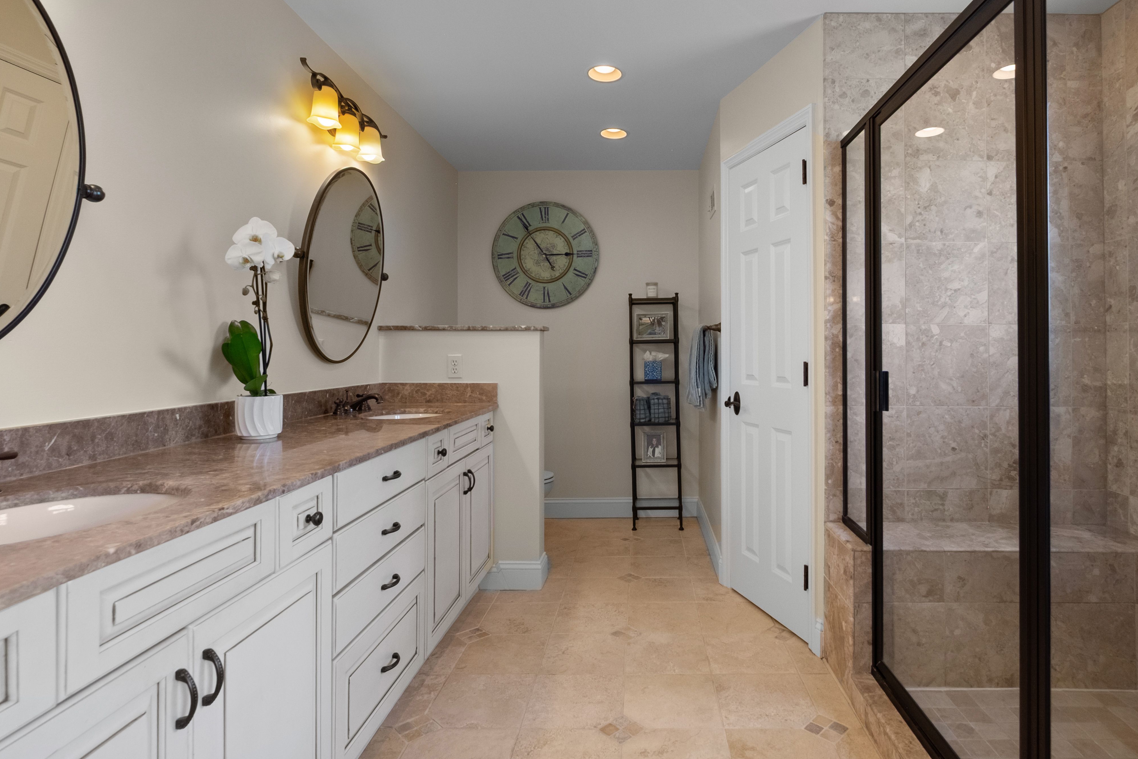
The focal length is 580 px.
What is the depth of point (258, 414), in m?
1.685
